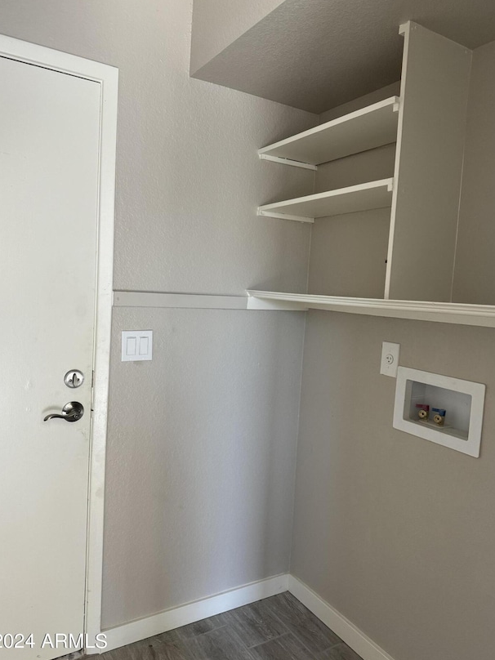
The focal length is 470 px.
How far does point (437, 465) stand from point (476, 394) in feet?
1.01

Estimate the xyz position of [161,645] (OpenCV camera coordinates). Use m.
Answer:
(-0.34, 1.26, 1.91)

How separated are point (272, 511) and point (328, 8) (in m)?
2.01

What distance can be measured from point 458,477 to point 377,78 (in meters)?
1.46

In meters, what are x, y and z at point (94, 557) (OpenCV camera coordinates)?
(-0.58, 0.86, 1.81)

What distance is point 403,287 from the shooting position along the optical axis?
1.43m

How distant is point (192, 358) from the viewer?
1.97 metres

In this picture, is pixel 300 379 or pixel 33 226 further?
pixel 300 379

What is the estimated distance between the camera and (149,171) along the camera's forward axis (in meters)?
1.79

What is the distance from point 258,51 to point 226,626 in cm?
227

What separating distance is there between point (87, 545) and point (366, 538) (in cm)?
108

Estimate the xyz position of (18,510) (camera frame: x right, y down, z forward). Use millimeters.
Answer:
(-800, 629, 1668)

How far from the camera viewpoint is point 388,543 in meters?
1.80

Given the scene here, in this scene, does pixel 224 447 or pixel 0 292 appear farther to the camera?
pixel 224 447

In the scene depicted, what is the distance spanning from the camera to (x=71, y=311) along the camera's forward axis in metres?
1.69

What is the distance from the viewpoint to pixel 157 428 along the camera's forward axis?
191cm

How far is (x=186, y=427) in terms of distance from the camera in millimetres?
1980

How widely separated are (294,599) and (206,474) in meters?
0.80

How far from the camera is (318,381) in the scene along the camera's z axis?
2.18 metres

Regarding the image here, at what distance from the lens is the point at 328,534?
6.89 feet

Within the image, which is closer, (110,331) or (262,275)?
(110,331)
